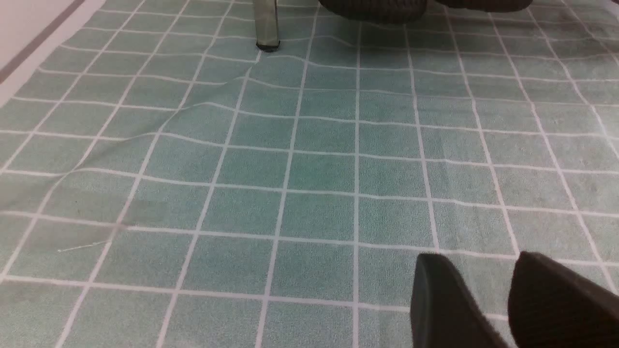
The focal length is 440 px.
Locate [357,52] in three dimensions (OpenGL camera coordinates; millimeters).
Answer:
(45, 129, -442)

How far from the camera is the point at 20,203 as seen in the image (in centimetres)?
29.0

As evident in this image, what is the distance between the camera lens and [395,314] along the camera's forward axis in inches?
9.30

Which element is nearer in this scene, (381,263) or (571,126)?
(381,263)

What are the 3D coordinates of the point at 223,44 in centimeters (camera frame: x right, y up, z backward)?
(-9.1, 13.8, -44.6)

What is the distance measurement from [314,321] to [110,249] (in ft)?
0.43

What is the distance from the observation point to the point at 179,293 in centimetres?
24.3

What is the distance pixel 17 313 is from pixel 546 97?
0.43 meters

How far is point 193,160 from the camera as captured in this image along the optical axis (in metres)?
0.32

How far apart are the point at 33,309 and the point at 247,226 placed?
0.12 metres

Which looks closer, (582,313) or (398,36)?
(582,313)

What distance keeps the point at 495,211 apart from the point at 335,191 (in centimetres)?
10.8

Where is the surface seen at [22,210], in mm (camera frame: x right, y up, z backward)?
(-188, -20, -285)

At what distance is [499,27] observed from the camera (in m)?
0.50

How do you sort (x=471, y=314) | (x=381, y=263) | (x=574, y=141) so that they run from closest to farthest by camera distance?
(x=471, y=314) < (x=381, y=263) < (x=574, y=141)

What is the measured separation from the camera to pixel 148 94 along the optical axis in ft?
1.25

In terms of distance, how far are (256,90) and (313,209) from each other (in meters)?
0.15

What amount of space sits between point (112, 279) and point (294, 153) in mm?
149

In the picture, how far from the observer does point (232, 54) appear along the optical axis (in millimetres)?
432

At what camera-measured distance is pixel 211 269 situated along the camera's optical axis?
254mm

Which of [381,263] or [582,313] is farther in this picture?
[381,263]

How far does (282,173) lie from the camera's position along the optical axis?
31.3cm

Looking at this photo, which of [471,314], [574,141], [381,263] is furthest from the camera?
[574,141]
